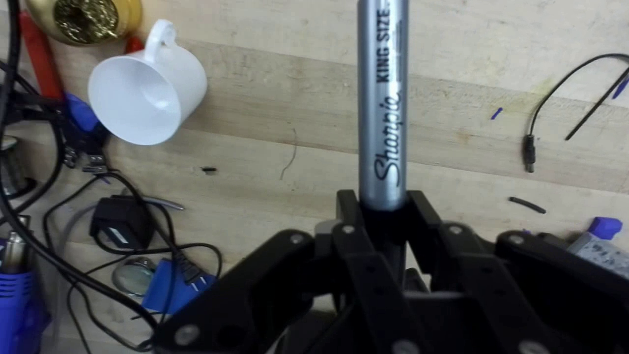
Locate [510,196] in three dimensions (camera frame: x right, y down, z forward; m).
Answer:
(0.219, 0.021, 0.408)

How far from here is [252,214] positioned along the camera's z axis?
43.7 cm

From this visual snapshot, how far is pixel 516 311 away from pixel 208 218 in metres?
0.403

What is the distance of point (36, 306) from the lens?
42.3 centimetres

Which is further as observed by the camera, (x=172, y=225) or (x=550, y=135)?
(x=172, y=225)

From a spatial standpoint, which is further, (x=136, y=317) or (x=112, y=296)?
(x=136, y=317)

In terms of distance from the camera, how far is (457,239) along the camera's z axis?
124 millimetres

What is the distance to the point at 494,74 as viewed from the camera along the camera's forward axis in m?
0.344

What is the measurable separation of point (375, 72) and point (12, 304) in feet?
1.536

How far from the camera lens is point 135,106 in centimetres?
31.0

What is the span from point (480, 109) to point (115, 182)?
0.412 meters

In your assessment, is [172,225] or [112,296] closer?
[112,296]

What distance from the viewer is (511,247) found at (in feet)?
0.389

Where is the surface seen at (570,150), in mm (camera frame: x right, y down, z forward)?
(265, -29, 378)

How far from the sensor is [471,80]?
0.348 meters

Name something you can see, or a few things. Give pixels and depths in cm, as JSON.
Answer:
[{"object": "mug", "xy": [190, 81], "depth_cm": 31.8}]

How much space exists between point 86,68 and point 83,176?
0.427ft

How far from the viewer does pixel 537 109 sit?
1.173 feet
